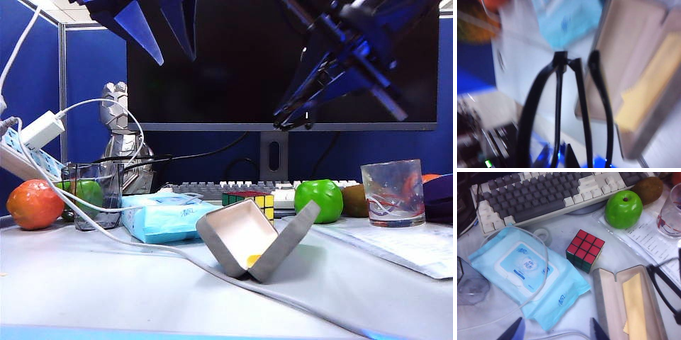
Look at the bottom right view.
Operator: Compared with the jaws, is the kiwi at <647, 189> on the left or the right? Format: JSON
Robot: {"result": "right"}
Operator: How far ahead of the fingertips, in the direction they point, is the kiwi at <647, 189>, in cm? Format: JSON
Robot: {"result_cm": 31.8}
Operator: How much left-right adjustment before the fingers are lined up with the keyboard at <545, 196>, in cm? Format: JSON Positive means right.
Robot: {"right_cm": -5.8}
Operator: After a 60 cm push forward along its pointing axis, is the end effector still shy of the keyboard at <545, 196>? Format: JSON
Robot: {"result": false}
